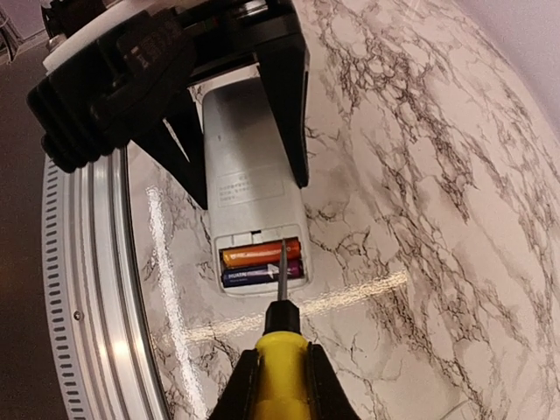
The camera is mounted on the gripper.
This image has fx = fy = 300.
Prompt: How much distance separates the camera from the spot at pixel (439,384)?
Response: 25.6 cm.

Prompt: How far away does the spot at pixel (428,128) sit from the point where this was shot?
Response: 36.4 cm.

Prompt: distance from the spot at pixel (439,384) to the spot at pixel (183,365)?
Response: 27.4 cm.

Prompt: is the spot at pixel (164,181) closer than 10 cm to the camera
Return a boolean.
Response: False

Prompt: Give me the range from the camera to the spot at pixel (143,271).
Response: 29.7 cm.

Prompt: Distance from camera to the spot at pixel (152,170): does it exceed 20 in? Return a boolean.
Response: False

